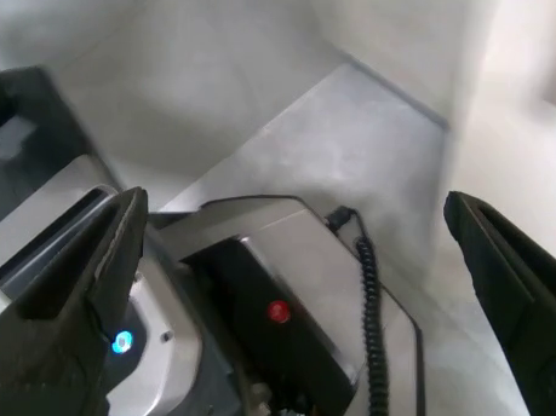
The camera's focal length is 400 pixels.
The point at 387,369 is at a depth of 50.1 centimetres.
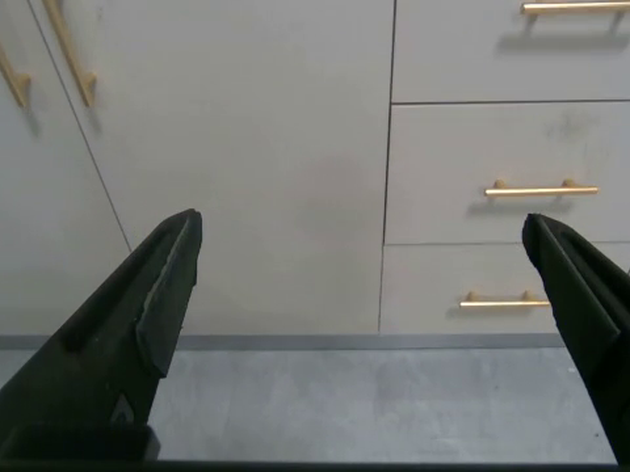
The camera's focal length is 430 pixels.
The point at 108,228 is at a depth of 64.9 centimetres.
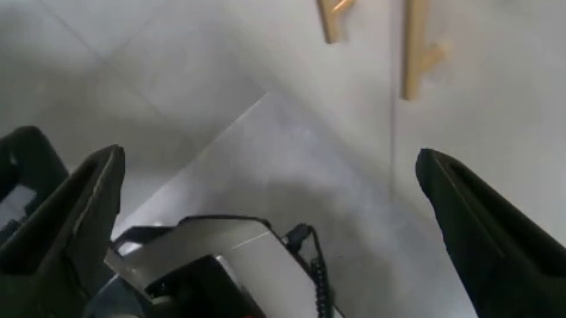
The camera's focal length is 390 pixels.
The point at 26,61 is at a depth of 55.9 centimetres.
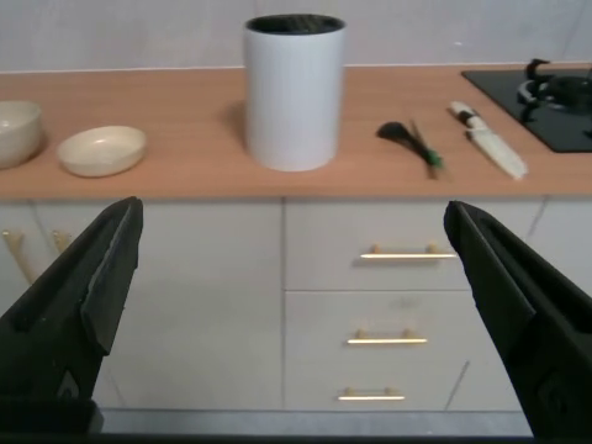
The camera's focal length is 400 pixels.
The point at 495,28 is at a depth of 99.9 centimetres.
